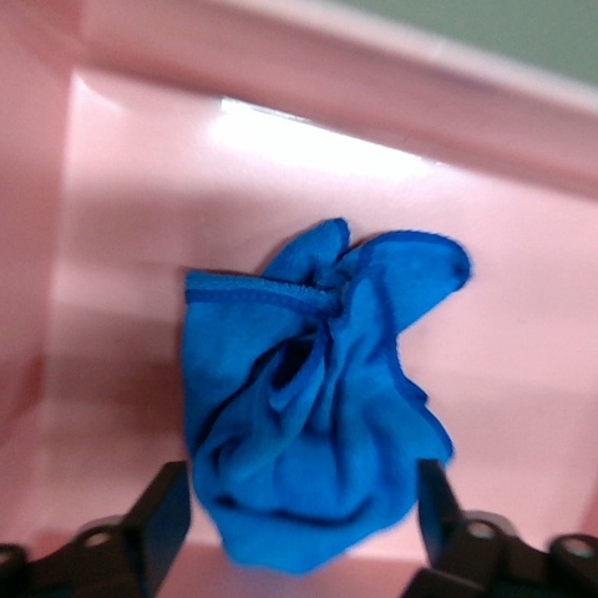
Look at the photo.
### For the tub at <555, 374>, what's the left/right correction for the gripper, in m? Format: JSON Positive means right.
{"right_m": 0.127}

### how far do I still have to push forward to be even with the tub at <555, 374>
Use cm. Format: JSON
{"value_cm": 8.8}

